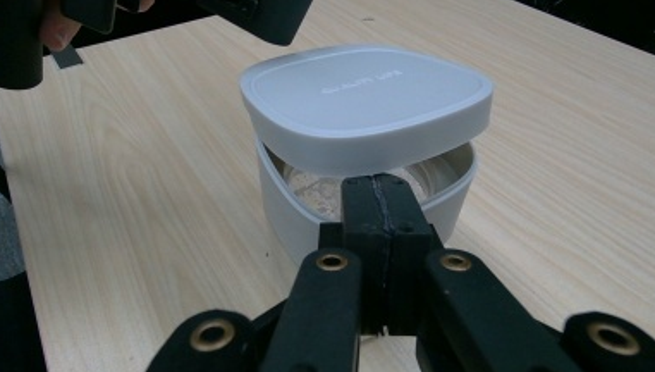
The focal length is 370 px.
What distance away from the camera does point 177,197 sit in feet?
0.826

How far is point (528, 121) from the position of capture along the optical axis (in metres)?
0.314

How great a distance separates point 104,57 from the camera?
37.2cm

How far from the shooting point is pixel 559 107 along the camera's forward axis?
0.329 metres

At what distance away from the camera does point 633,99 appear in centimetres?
34.2

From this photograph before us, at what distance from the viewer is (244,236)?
0.758ft

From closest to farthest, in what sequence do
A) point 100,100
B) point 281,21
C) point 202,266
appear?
1. point 281,21
2. point 202,266
3. point 100,100

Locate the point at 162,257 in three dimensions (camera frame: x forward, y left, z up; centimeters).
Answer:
(22.1, 9.6, -4.2)

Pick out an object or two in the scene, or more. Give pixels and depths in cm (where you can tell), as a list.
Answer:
- lid [363,93]: 12.4 cm
- tub [286,205]

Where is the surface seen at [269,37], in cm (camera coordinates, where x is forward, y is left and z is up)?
(13.6, 2.1, 5.4)

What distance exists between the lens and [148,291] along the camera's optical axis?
20.6cm

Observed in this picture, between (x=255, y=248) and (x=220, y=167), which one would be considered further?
(x=220, y=167)

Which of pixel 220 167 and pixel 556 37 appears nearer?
pixel 220 167

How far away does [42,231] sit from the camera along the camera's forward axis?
0.232 meters

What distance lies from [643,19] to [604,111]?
157.2cm

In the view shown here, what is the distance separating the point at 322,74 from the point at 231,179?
143 mm

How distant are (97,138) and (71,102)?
6.2 centimetres

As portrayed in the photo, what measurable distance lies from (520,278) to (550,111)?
0.610ft
